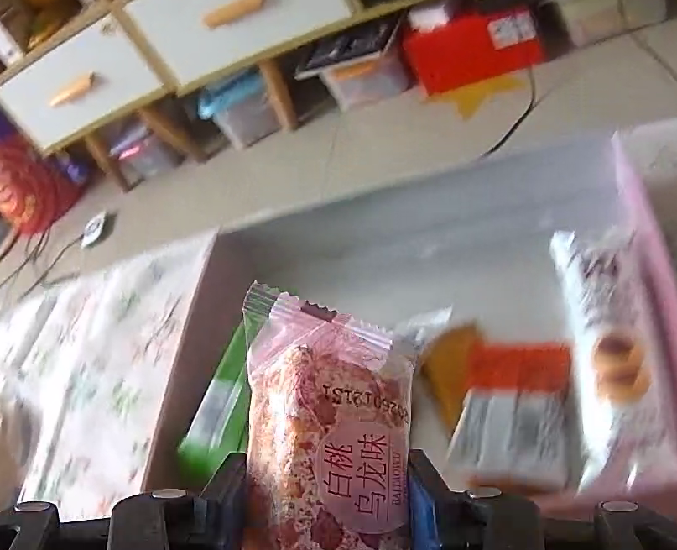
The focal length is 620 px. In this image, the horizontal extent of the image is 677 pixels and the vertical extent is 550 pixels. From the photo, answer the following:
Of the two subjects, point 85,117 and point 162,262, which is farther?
point 85,117

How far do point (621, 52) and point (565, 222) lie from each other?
0.774 m

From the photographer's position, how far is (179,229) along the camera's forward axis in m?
1.177

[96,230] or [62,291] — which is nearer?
[62,291]

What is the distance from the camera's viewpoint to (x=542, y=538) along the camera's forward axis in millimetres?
77

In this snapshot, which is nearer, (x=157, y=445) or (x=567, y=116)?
(x=157, y=445)

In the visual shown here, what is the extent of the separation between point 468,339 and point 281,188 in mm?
843

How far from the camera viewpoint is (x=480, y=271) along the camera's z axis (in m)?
0.341

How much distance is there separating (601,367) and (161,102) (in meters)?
1.149

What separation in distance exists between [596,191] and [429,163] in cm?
64.0

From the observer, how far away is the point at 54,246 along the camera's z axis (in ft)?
4.603

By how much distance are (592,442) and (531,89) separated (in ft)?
2.804

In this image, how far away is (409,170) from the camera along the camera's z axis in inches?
38.43

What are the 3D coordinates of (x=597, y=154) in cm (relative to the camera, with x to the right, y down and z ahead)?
(14.1, -6.7, 31.7)

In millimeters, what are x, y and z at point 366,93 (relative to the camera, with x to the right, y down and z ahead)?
(51, -335, 1127)

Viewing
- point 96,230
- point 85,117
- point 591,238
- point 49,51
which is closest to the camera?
point 591,238

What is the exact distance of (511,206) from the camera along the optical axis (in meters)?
0.350

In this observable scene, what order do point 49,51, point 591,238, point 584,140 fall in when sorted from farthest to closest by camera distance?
point 49,51 → point 584,140 → point 591,238

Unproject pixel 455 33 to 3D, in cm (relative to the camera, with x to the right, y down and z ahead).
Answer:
(19.4, -40.3, 97.9)

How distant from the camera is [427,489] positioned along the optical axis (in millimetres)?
104

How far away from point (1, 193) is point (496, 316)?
1.458 metres

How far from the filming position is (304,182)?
1084 millimetres

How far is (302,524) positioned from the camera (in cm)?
11.0
